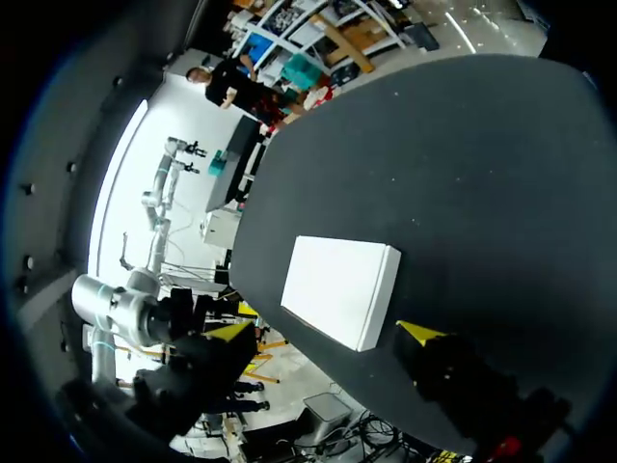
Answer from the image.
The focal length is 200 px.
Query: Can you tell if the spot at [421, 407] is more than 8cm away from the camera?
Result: Yes.
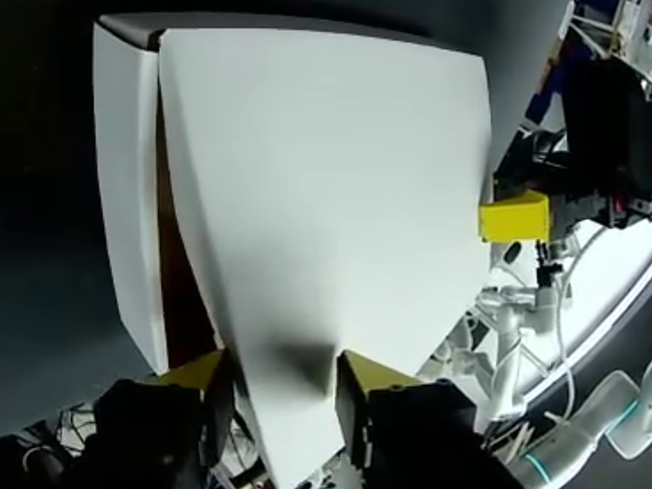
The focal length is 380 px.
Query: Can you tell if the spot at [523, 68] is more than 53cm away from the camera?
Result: No.
